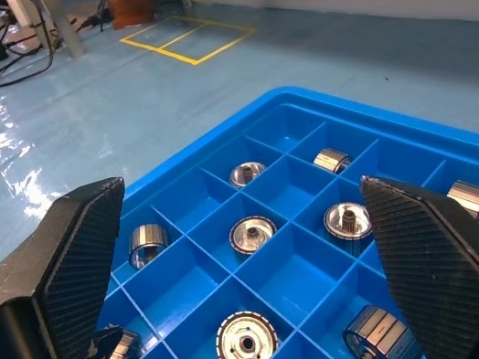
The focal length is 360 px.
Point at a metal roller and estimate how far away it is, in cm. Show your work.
Position in the image: (147, 241)
Opposite edges: (129, 259), (162, 226)
Size in the image = √((162 − 129)² + (259 − 226)²) = 47 px
Actual size ≈ 3.4 cm
Distance = focal length × actual size / size in the image = 360 × 3.4 / 47 = 26.0 cm
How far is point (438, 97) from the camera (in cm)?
40.6
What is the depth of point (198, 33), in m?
0.762
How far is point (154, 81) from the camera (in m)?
0.616
